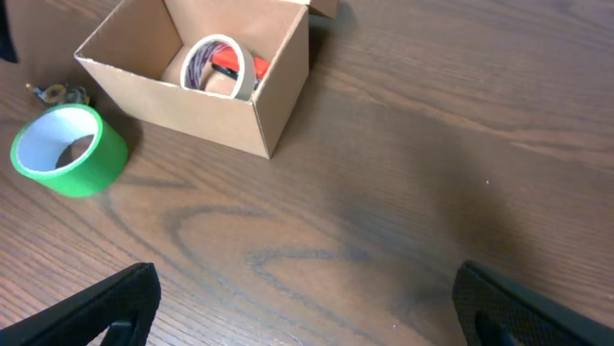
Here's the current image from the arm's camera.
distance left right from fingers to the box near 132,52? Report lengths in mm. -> 199 to the left
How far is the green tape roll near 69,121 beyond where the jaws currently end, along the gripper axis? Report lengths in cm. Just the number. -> 26.1
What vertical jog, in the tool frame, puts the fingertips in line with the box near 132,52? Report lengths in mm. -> 48 up
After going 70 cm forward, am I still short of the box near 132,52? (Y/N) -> N
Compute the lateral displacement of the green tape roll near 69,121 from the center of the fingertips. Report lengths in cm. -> 26.2 to the left
